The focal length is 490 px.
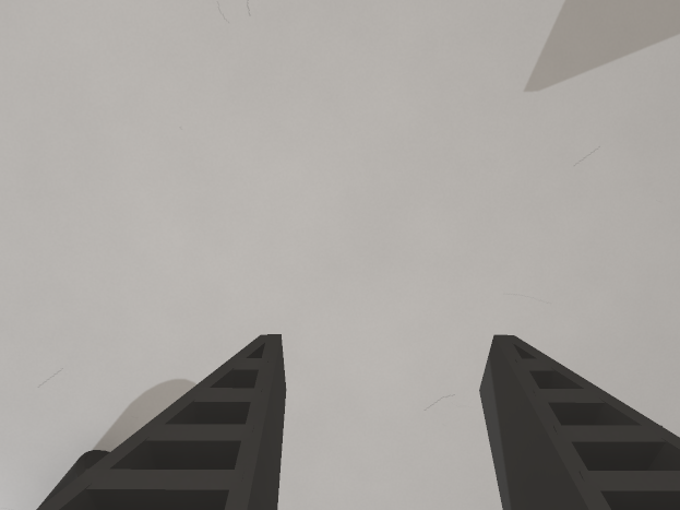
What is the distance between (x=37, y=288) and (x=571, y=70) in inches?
6.85

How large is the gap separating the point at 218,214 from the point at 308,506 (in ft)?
0.33

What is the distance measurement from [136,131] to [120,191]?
0.02 meters

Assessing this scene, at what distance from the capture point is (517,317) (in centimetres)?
16.1

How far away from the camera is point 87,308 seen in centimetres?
15.1

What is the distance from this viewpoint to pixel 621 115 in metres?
0.15

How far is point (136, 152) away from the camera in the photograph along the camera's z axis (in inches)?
5.69

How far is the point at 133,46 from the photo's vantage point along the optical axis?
0.14 metres

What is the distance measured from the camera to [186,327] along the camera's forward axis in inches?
6.05

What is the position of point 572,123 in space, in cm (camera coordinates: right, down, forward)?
(7.1, -4.0, 15.2)

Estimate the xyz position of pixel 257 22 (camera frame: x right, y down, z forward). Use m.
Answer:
(-0.024, -0.067, 0.141)

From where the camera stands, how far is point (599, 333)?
16.3cm

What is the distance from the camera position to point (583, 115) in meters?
0.15

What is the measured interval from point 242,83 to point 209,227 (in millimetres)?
44

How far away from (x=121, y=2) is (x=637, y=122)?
0.16 meters

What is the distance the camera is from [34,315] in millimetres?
150

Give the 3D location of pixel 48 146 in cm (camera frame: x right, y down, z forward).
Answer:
(-8.4, -3.1, 14.3)

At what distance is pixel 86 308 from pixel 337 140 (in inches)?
3.62
